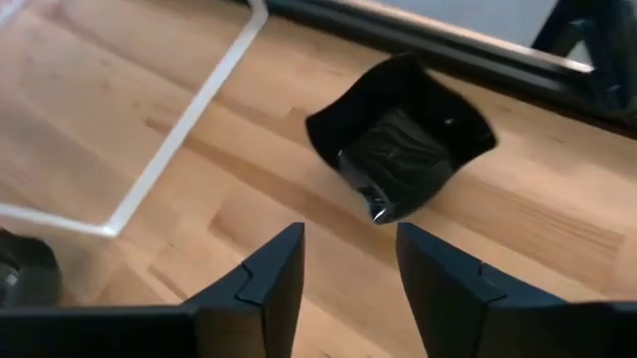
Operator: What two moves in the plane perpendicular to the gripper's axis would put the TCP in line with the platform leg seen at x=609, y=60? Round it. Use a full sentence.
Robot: Aligning the claw with the platform leg seen at x=609, y=60 in the gripper's frame takes 15 centimetres to the right and 5 centimetres up.
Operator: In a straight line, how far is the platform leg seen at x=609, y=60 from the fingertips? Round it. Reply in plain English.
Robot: Straight-line range from the fingertips to the platform leg seen at x=609, y=60: 19 centimetres.
